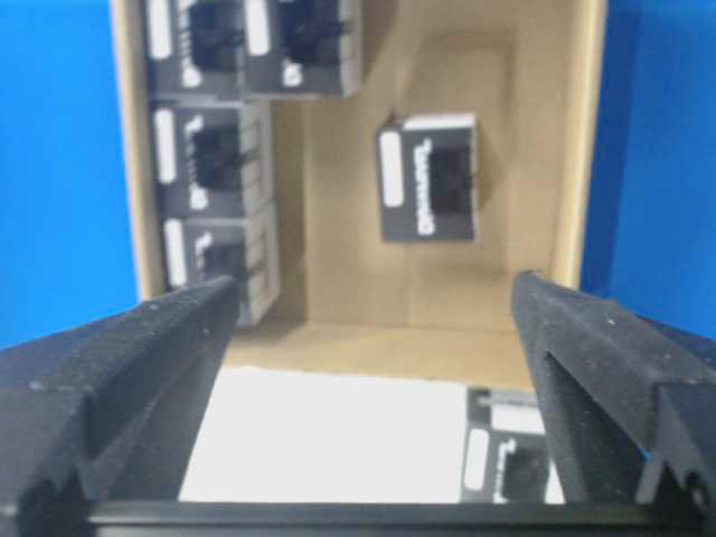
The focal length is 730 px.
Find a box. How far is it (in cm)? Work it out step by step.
Pixel: (426, 151)
Edge pixels: (425, 115), (428, 239)
Span in the image = √((428 − 425)² + (239 − 115)²) = 124 px
Physical span ≈ 6.6 cm
Depth = focal length × physical span ÷ span in the image = 730 × 6.6 ÷ 124 = 38.9 cm
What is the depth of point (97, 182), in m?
0.444
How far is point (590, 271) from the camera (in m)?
0.415
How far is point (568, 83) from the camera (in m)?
0.379
